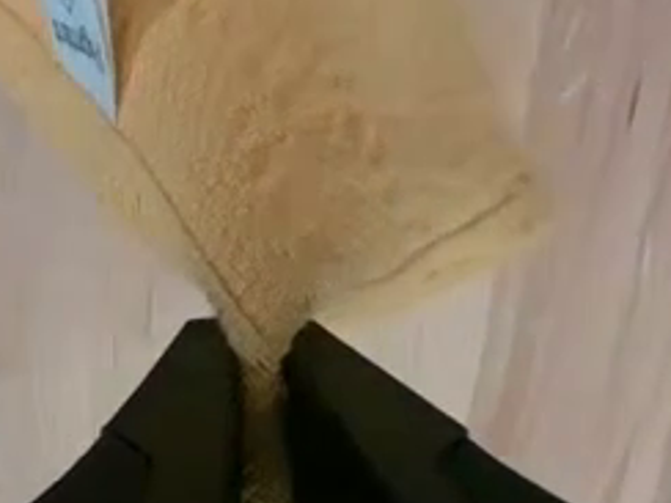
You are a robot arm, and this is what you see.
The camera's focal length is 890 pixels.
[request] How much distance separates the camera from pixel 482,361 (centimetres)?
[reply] The scene depth at pixel 482,361 is 32 centimeters.
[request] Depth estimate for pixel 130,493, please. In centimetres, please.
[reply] Pixel 130,493 has a depth from the camera of 6 centimeters.
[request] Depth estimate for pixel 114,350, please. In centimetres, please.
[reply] The image puts pixel 114,350 at a depth of 30 centimeters.
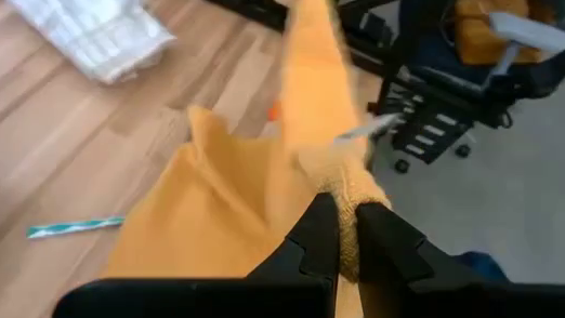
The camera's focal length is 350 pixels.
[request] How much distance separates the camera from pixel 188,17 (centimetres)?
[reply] The scene depth at pixel 188,17 is 76 centimeters.
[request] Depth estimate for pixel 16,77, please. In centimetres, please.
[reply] Pixel 16,77 has a depth from the camera of 57 centimeters.
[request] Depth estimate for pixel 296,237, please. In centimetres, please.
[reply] The image puts pixel 296,237 at a depth of 7 centimeters.
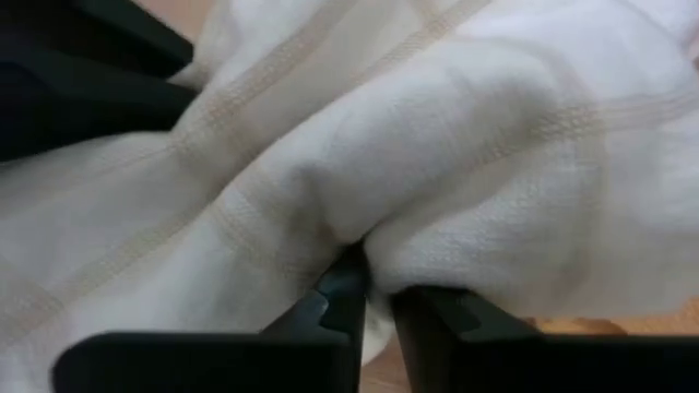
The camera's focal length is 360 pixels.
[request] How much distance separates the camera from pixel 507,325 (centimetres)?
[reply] The scene depth at pixel 507,325 is 6 centimeters.
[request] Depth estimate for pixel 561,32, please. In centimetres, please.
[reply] Pixel 561,32 has a depth from the camera of 8 centimeters.
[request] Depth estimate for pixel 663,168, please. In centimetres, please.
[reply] The image puts pixel 663,168 at a depth of 8 centimeters.
